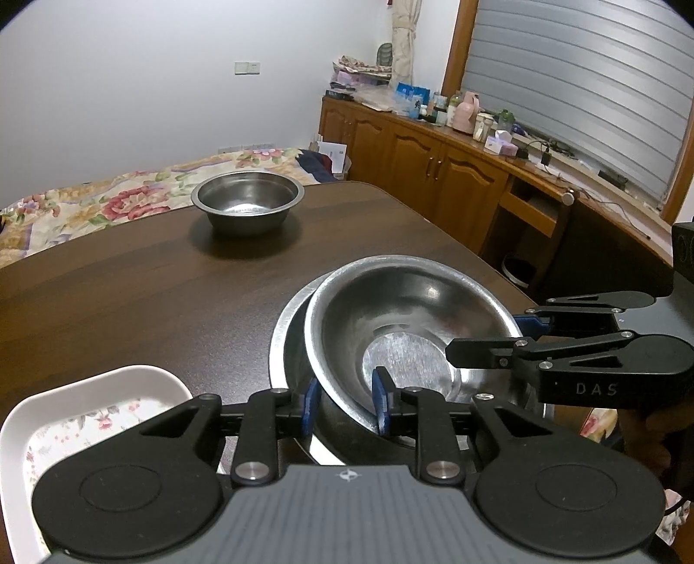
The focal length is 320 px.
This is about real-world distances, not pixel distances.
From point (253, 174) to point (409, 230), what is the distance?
0.22m

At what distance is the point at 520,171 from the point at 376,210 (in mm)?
1010

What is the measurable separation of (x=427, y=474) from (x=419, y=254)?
34.5 cm

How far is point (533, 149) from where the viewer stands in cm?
132.6

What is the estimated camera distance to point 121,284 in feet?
0.84

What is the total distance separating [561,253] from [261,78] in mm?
2045

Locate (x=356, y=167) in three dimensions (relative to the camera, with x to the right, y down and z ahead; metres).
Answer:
(0.030, -0.872, 1.964)

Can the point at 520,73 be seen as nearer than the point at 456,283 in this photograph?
No

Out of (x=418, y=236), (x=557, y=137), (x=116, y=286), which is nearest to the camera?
(x=116, y=286)

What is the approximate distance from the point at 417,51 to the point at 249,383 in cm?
236.2

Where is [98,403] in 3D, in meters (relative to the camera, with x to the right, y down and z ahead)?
(-0.161, 0.064, 0.151)

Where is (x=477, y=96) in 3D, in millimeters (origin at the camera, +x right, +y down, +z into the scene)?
(662, -1090, 1365)

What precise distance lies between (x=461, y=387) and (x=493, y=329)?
0.04 metres

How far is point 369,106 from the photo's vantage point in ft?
5.58

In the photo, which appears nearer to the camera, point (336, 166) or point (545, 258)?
point (545, 258)

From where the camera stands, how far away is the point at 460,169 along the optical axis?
1332 mm

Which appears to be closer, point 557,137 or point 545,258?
point 545,258

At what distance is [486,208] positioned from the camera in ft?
4.24

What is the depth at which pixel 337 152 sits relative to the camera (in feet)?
6.61

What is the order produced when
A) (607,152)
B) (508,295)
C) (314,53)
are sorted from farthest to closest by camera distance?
(314,53), (607,152), (508,295)

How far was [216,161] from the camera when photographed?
124.6 cm

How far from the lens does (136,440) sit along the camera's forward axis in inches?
2.45

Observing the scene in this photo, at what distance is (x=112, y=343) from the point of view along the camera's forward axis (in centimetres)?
20.6
